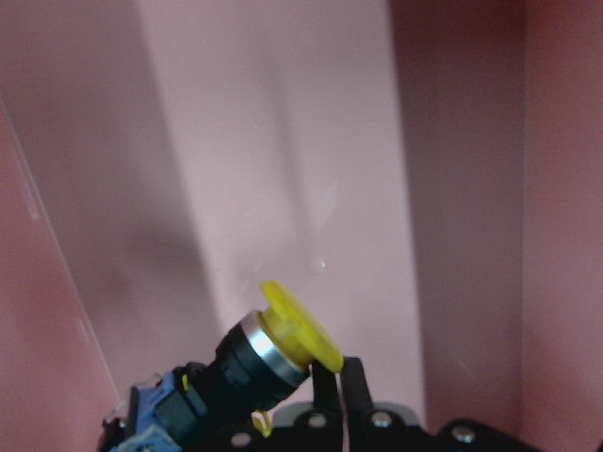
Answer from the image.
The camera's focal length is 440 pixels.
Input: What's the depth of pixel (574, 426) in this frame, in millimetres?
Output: 225mm.
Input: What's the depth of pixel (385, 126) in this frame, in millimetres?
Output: 194mm.
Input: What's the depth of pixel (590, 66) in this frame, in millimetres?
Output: 172mm.
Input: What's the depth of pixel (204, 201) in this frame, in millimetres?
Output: 194mm.
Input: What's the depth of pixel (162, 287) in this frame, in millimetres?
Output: 204mm.
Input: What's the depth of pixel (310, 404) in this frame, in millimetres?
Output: 129mm.
